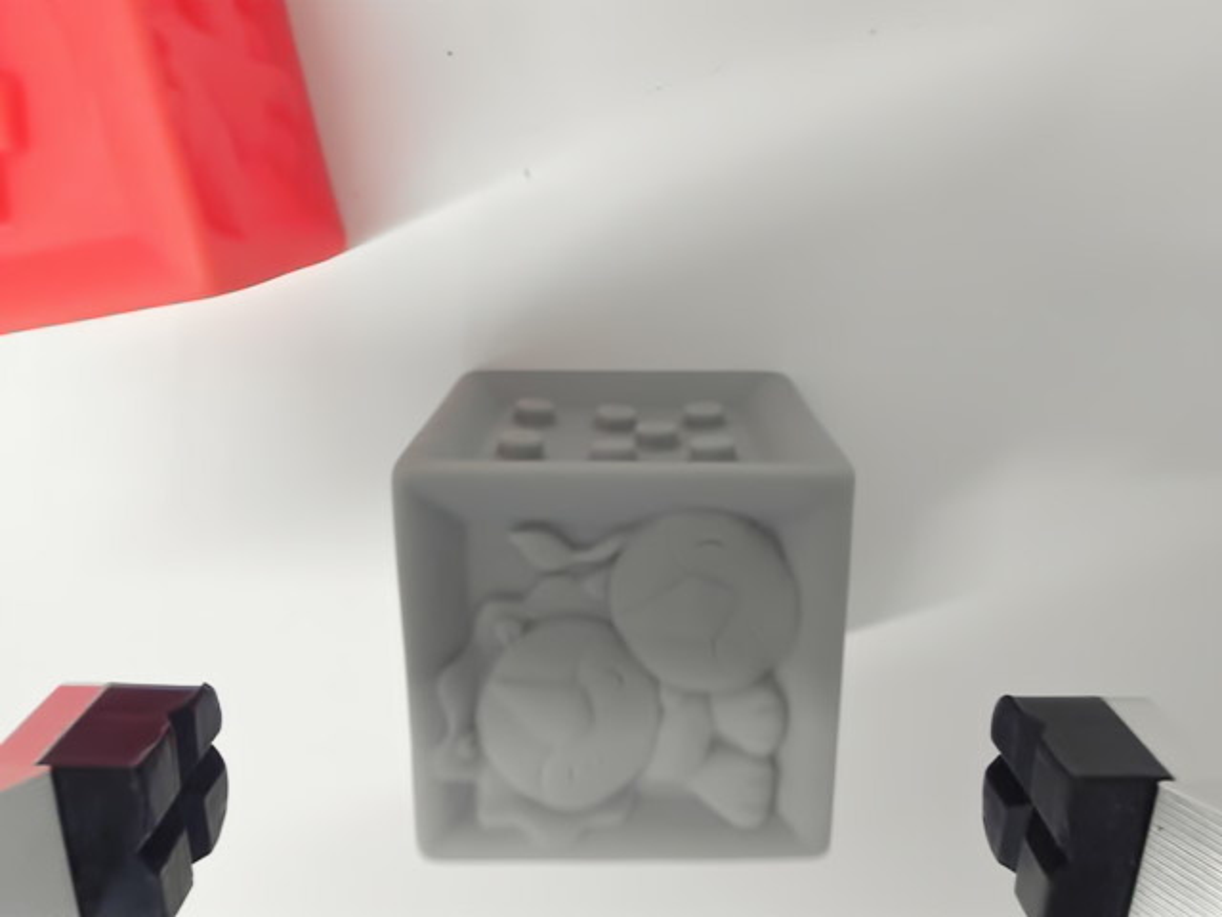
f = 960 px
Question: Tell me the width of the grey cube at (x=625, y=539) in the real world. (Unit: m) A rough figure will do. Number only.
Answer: 0.05

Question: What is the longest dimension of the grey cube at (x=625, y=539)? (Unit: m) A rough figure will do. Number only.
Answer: 0.08

